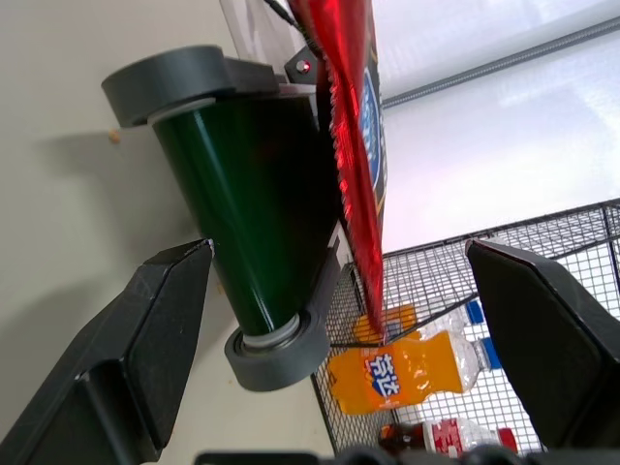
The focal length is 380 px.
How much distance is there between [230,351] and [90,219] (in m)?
0.073

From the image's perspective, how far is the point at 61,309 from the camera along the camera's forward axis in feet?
0.401

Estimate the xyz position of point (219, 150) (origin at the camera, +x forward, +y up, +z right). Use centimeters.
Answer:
(12.9, 2.8, -3.1)

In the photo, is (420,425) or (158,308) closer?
(158,308)

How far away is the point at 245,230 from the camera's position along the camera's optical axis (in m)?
0.135

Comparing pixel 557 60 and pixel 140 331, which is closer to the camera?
pixel 140 331

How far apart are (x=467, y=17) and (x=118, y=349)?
915 millimetres

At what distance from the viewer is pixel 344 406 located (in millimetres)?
369

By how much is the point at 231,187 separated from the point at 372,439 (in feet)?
1.386

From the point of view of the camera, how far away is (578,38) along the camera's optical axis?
2.459 feet

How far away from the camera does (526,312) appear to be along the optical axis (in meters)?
0.079

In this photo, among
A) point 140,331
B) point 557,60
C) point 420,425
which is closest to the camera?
point 140,331

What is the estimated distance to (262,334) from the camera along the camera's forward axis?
0.466 feet

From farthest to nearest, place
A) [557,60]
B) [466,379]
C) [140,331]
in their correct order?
[557,60] > [466,379] > [140,331]

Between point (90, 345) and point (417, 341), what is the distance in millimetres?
343

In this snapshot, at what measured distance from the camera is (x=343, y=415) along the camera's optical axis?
380mm

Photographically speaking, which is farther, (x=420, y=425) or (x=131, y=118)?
(x=420, y=425)

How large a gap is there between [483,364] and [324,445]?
163mm

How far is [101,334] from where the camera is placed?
0.063 metres

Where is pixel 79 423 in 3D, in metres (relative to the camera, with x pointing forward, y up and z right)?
(0.056, -0.028, -0.034)

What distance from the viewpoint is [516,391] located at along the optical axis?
83mm

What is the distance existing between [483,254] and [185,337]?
0.248 ft

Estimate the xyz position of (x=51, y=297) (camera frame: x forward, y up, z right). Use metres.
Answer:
(0.120, -0.020, -0.082)
